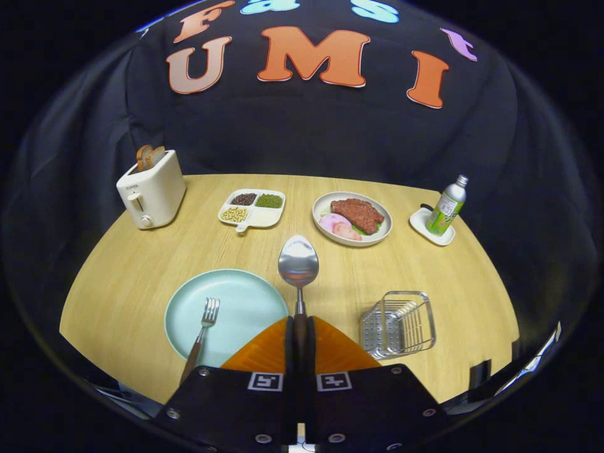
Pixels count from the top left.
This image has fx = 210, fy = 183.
The green bottle at 447,206 and the wooden table at 132,277: which one is nearer to the camera? Answer in a sentence. The wooden table is the nearer one.
Between point 342,173 and the white toaster at 151,189, which is nearer the lens? Tell me briefly. Closer: the white toaster at 151,189
Less than 20 centimetres from the camera: is that where the fork at 201,336 is? True or false? False.
Please give distance of the white toaster at 151,189 from point 255,286. Answer in centimeters. Tell me briefly. approx 34.7 centimetres
How far does the pale green plate at 236,299 lie from the point of view of this shot? Answer in centimeters. Answer in a sentence. It's roughly 31.3 centimetres from the lens.
distance from camera to point 173,289? Answer in centimeters. Tell me briefly. About 31.7 centimetres.
point 313,333 vs point 355,328, which is further away
Answer in a sentence. Point 355,328 sits farther back.
